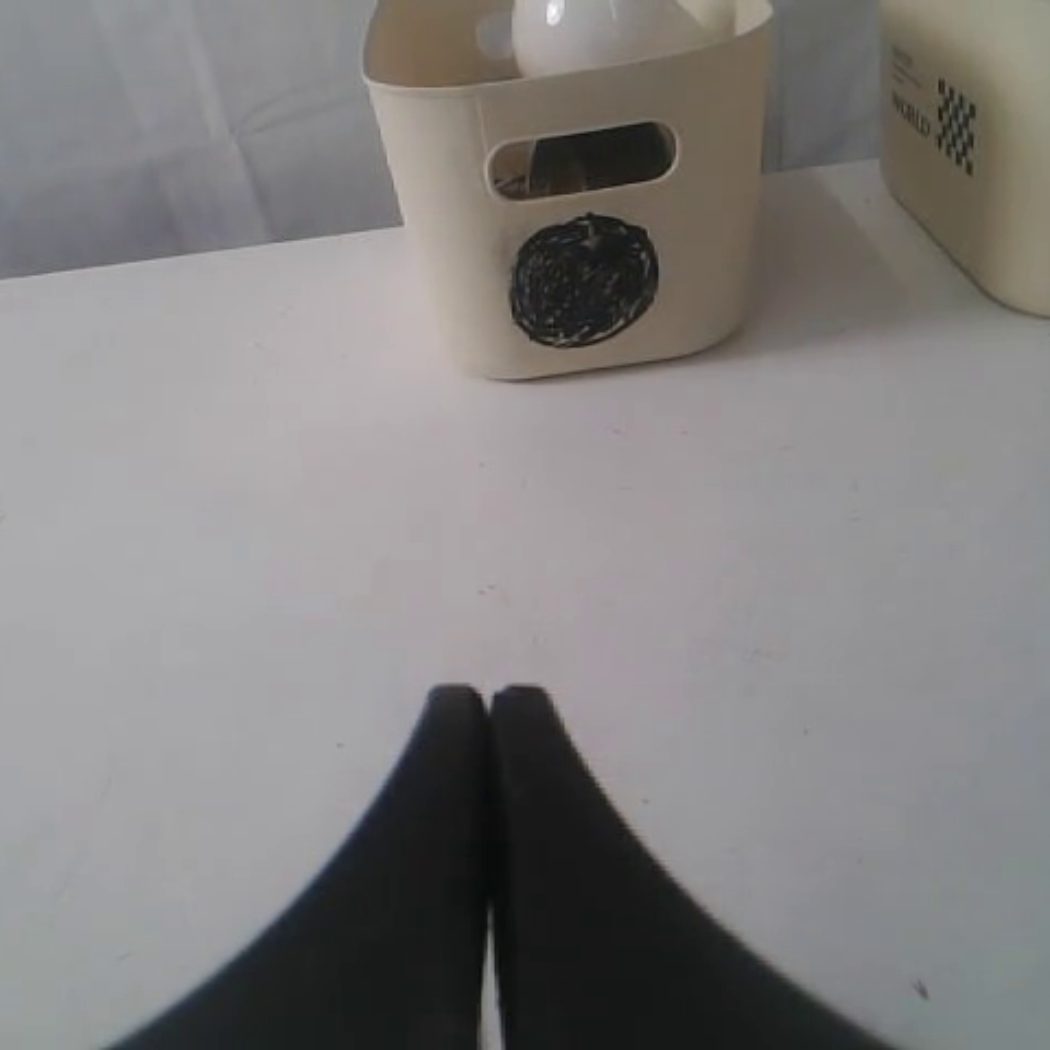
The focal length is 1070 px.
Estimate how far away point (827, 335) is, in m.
0.51
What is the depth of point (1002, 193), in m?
0.48
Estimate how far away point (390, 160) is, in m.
0.46
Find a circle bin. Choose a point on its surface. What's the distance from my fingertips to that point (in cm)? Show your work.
Where the fingertips would meet: pixel (489, 763), depth ≈ 12.0 cm
Circle bin: pixel (580, 206), depth ≈ 45.1 cm
Forward = object depth - fingertip depth = 45.1 - 12.0 = 33.1 cm
Right of the fingertips ≈ 4.3 cm
Down from the fingertips ≈ -14.5 cm
Distance = √(forward² + right² + down²) = √(33.1² + 4.3² + (-14.5)²) = 36.4 cm
